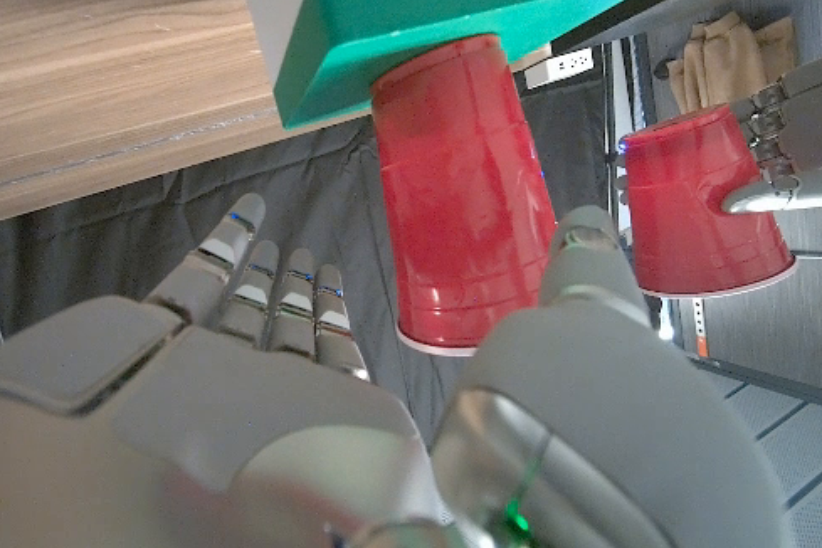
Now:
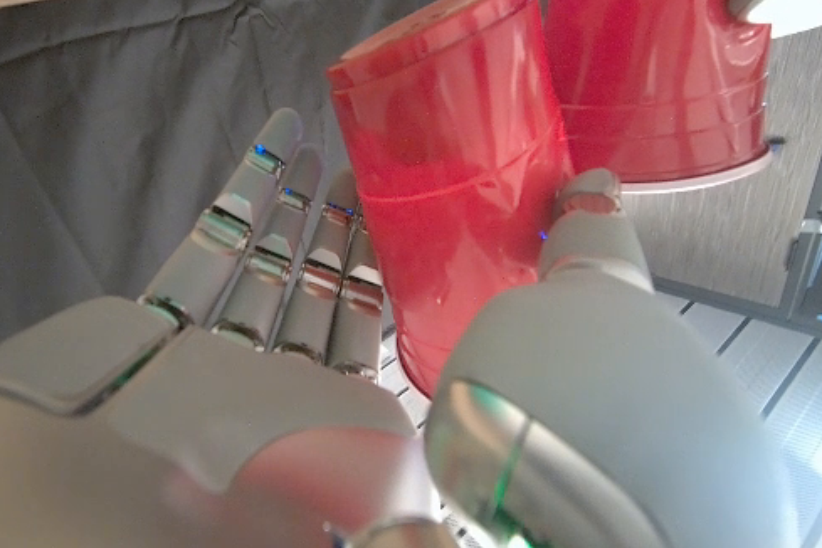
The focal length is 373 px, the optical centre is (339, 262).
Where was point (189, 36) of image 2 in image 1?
[315, 169]
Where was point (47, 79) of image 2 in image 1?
[220, 206]
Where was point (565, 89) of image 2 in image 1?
hidden
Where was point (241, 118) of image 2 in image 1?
[348, 226]
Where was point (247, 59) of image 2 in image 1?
[356, 182]
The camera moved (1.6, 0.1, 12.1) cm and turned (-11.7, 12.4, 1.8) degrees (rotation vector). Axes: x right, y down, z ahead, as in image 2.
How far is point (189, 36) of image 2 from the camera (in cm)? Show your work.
In image 1: (315, 169)
Lens distortion: small, but non-square pixels can throw off triangulation
Estimated depth: about 61.9 cm
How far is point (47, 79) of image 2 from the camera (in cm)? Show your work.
In image 1: (220, 206)
Lens distortion: small, but non-square pixels can throw off triangulation
Estimated depth: about 54.2 cm
